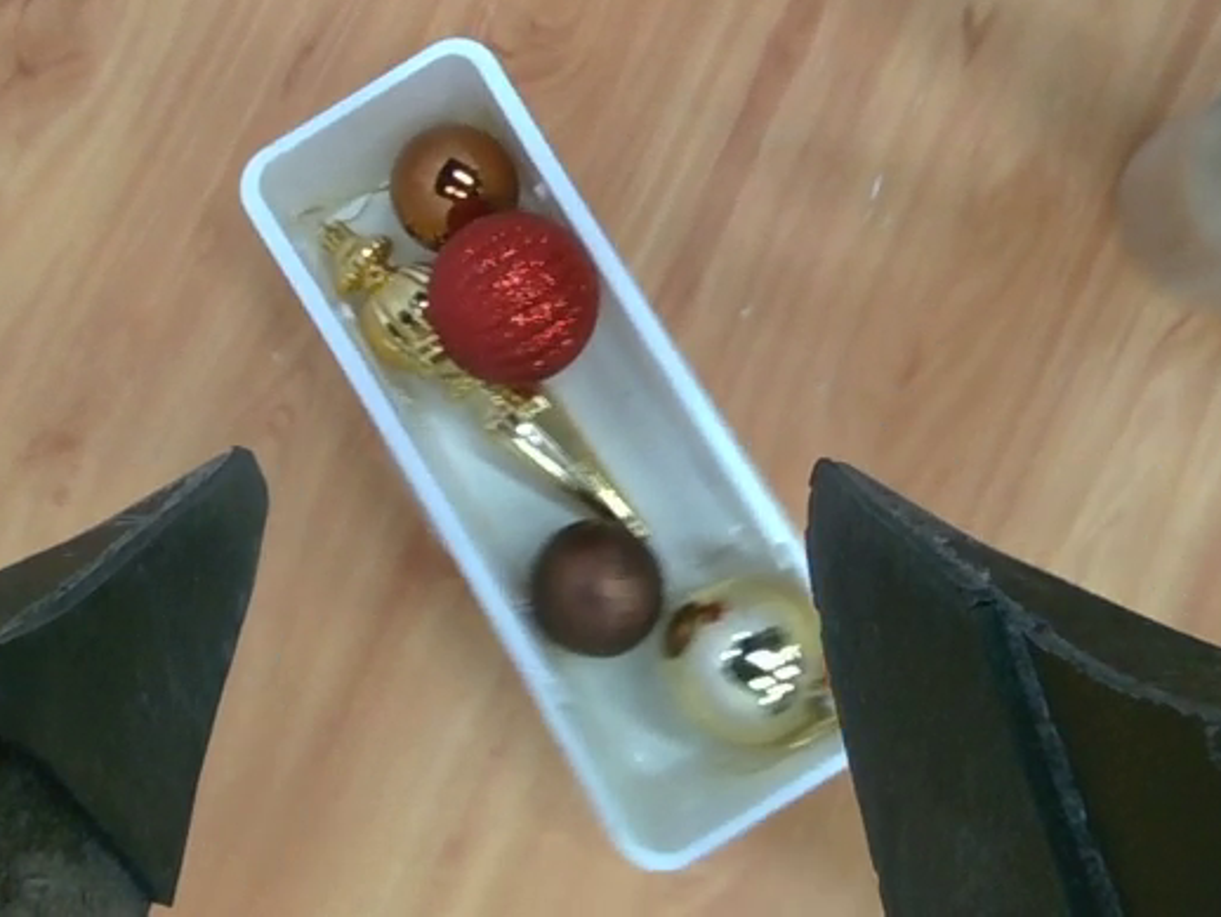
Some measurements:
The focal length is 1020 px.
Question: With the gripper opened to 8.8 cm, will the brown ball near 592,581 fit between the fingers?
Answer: yes

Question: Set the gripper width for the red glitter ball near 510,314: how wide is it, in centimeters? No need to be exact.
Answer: 6 cm

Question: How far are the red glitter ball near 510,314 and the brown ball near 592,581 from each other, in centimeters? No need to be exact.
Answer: 9 cm

